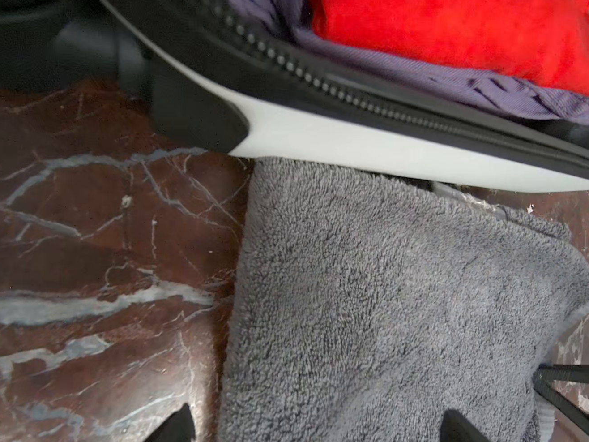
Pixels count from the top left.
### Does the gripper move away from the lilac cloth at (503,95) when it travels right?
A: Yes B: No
B

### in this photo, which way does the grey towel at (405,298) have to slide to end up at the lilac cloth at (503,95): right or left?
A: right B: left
A

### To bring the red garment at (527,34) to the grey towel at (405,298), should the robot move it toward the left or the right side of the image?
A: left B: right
A

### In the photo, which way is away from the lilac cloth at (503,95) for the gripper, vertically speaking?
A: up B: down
B

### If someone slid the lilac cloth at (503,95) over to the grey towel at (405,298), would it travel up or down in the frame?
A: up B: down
B

